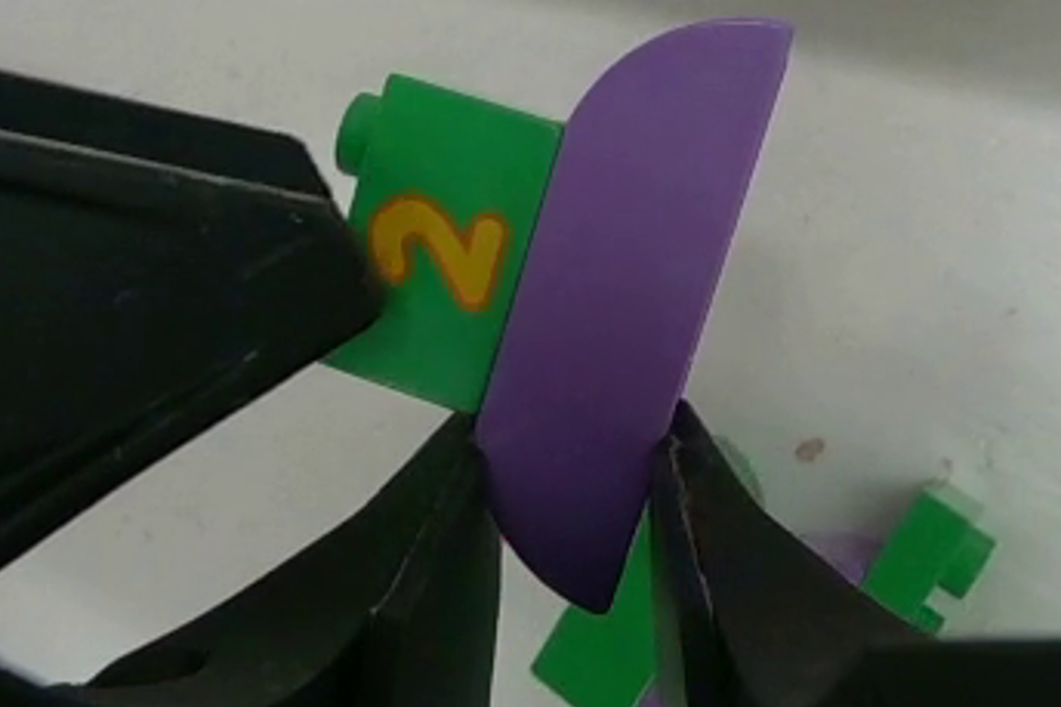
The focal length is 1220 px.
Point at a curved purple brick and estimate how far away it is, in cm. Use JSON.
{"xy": [664, 137], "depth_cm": 12.0}
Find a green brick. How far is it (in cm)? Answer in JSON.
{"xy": [451, 168], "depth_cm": 12.3}
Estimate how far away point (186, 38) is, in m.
0.286
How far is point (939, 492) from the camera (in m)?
0.217
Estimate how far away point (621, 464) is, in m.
0.124
